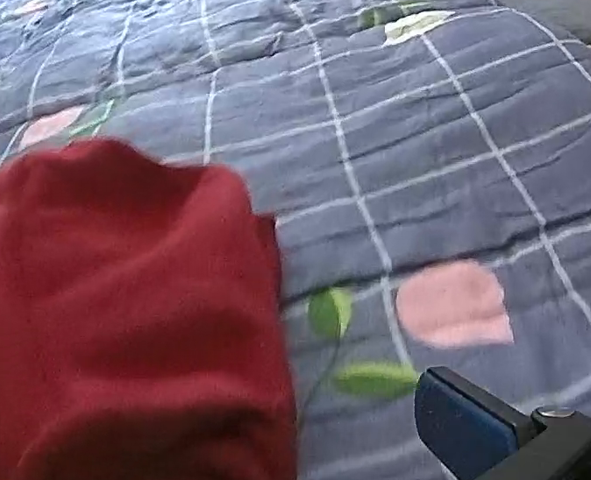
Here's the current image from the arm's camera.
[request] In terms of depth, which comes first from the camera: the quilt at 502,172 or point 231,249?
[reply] Point 231,249.
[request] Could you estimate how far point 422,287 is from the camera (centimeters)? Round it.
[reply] Around 24 cm.
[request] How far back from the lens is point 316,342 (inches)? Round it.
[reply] Around 9 in.
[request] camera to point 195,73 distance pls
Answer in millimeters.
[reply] Around 420 mm.
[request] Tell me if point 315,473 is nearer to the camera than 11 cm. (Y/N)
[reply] N.
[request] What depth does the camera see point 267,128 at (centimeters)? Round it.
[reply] Around 35 cm.
